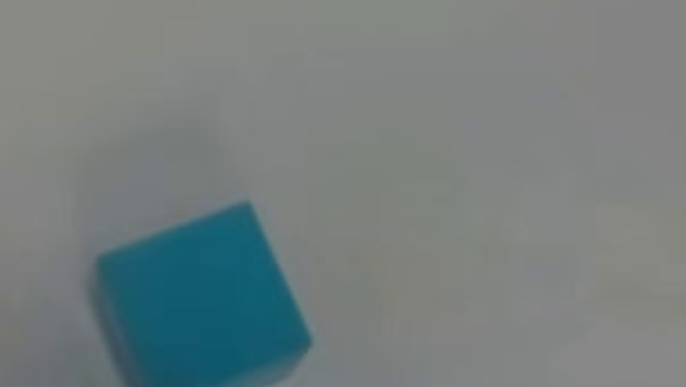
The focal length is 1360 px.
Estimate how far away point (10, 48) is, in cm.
37.7
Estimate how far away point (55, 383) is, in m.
0.344
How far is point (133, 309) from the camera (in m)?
0.313
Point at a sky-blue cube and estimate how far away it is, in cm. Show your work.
Position in the image: (201, 316)
Opposite edges: (116, 349), (285, 281)
Size in the image = √((285 − 116)² + (349 − 281)²) = 182 px
Real size ≈ 4.2 cm
Depth = focal length × real size / size in the image = 1360 × 4.2 / 182 = 31.4 cm
